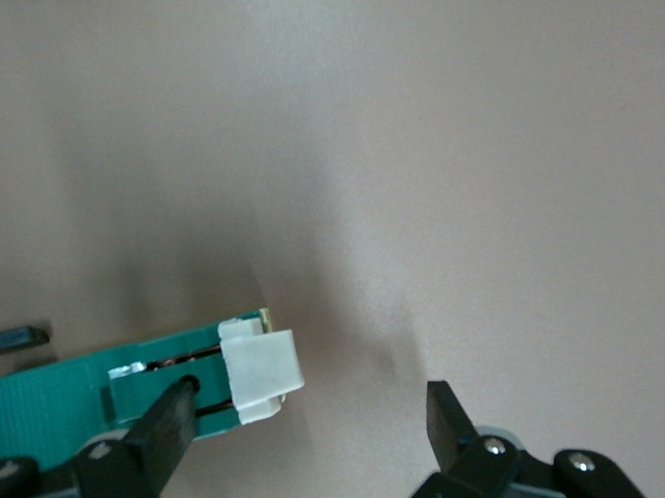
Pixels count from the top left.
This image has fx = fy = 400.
Operator: Point to a white slider, then give the depth in m.
Robot: (x=260, y=371), 0.15 m
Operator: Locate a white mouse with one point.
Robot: no white mouse in view
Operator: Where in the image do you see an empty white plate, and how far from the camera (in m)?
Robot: not in this picture
